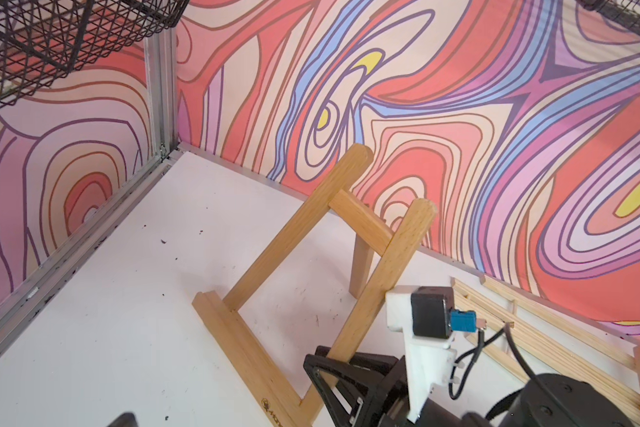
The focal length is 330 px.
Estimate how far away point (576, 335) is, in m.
0.579
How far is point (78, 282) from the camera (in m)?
0.402
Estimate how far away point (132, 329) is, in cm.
38.5
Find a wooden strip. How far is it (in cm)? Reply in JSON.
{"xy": [352, 164], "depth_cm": 30.0}
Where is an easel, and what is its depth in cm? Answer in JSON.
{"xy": [291, 412], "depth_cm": 33.2}
